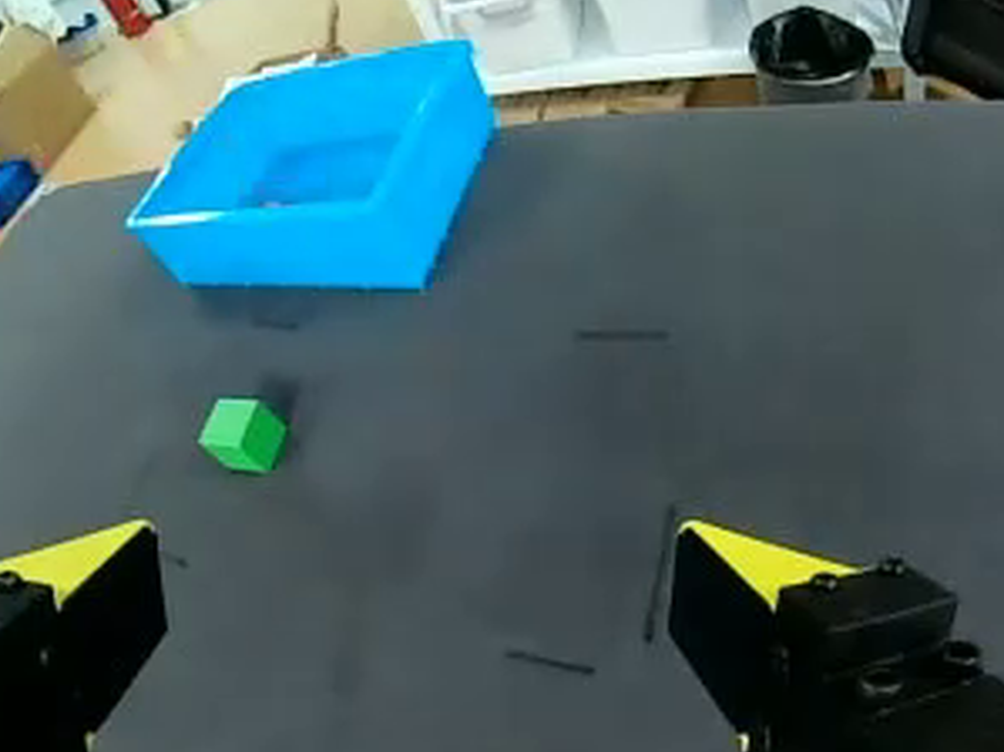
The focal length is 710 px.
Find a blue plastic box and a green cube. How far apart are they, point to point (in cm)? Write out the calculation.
Blue plastic box: pixel (327, 172), depth ≈ 54.7 cm
Green cube: pixel (243, 434), depth ≈ 35.3 cm
Offset across the image ≈ 16.6 cm
Depth offset = 54.7 − 35.3 = 19.4 cm
Total distance = √(offset across the image² + depth offset²) = √(16.6² + 19.4²) = 25.5 cm
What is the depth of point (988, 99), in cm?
80.9
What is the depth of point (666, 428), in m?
0.30
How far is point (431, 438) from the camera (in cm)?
34.4
